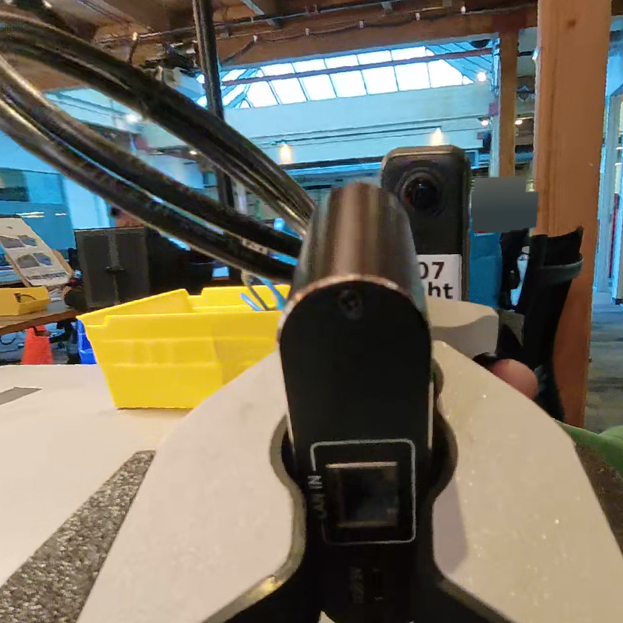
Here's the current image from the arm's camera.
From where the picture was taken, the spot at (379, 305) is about 7.7 centimeters away.
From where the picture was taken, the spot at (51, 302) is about 280.5 centimeters away.
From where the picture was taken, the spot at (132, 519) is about 7.9 centimeters away.
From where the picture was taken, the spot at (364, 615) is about 10.1 centimeters away.
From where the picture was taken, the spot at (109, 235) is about 216.5 centimeters away.
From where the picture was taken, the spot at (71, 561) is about 7.2 centimeters away.
